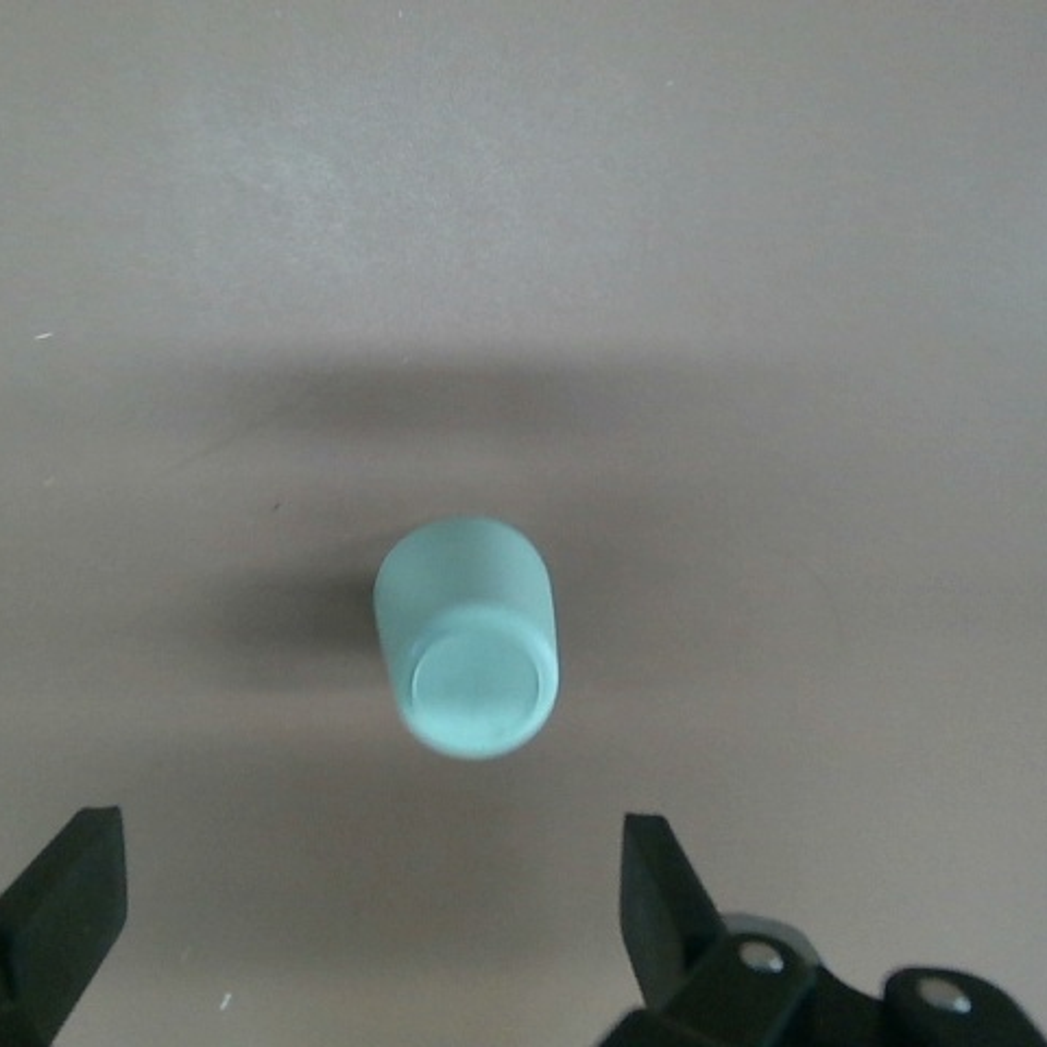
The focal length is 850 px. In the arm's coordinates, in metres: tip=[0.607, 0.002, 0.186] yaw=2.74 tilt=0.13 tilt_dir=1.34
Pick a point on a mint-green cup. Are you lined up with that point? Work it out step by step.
Mint-green cup: pixel (463, 594)
Spot straight below the gripper: (395, 568)
Error right in the picture ≈ 0.025 m
Error up in the picture ≈ 0.003 m
Picture right, in the arm's axes = (cos(yaw), sin(yaw)) = (cos(2.74), sin(2.74)) = (-0.920, 0.391)
Picture up, in the arm's axes = (-sin(yaw), cos(yaw)) = (-0.391, -0.920)
Move = error right * picture right + error up * picture up = 0.025 * (-0.920, 0.391) + 0.003 * (-0.391, -0.920) = (-0.024, 0.007) m
Target = tip + move = (0.607, 0.002) + (-0.024, 0.007) = (0.583, 0.009) m
Distance to move = sqrt((-0.024)^2 + 0.007^2) = 0.025 m
Lined up (within 0.02 m)? 0.025 >= 0.02, so no
